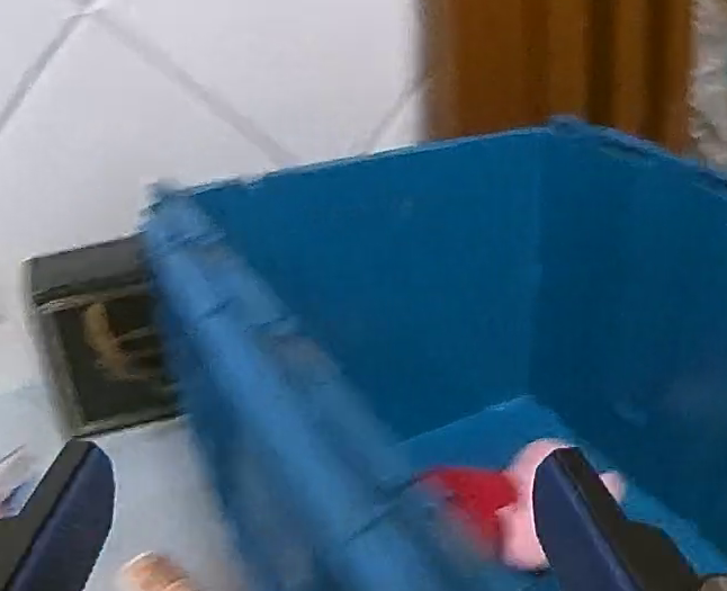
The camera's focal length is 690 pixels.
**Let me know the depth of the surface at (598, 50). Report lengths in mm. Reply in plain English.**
The surface at (598, 50) has a depth from the camera of 906 millimetres.

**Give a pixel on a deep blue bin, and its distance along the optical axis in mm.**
(658, 300), 566 millimetres

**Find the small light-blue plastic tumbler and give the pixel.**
There isn't a small light-blue plastic tumbler in this view.

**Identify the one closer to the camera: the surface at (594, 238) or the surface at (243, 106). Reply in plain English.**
Measured from the camera, the closer of the surface at (594, 238) and the surface at (243, 106) is the surface at (594, 238).

